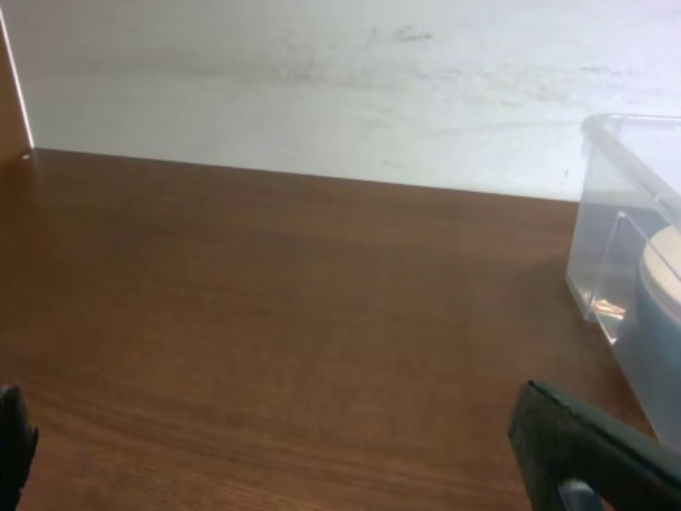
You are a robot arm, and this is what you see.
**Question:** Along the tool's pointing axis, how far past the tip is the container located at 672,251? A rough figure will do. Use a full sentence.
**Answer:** Looking down the gripper's axis, the fingertips are behind the container located at 672,251 by 17 cm.

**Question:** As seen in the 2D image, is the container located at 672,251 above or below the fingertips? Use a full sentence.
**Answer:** In the 2D image, the container located at 672,251 is above the fingertips.

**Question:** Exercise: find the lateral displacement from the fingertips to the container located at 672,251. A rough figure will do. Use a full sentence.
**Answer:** Lining my fingers up with the container located at 672,251 takes a sideways move of 21 cm to the right.

